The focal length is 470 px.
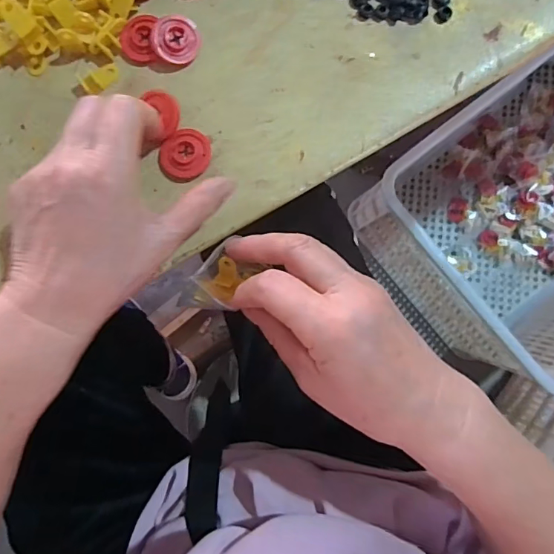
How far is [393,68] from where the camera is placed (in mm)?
306

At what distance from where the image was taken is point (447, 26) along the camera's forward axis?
1.003 feet

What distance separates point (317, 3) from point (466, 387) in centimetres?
25.6

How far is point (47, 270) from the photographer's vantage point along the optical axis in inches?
9.12

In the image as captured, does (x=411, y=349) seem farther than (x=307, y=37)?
No

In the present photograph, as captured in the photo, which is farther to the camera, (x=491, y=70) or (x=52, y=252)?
(x=491, y=70)

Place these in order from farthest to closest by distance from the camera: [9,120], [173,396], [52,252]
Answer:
1. [173,396]
2. [9,120]
3. [52,252]

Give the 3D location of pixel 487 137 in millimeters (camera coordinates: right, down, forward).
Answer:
(441, -309, 1028)

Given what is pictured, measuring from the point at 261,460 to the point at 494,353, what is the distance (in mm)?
585

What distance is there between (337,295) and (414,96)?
0.152 metres

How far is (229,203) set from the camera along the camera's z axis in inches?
11.61

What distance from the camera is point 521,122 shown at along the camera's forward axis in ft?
3.397

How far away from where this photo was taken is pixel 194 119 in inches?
11.64

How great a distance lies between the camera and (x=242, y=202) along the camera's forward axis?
29.6cm

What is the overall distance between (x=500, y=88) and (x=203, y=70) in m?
0.872

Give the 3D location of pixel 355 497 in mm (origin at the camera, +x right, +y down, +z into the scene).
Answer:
(54, 159, 379)

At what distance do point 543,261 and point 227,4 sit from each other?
946mm

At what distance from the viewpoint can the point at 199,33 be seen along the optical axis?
0.295 m

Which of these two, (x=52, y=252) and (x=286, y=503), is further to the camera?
(x=286, y=503)

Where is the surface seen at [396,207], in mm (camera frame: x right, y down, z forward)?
(173, -112, 720)

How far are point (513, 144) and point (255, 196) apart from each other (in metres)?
0.912

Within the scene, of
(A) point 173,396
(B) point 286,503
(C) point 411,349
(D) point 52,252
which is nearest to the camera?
(D) point 52,252

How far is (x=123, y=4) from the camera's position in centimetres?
28.5
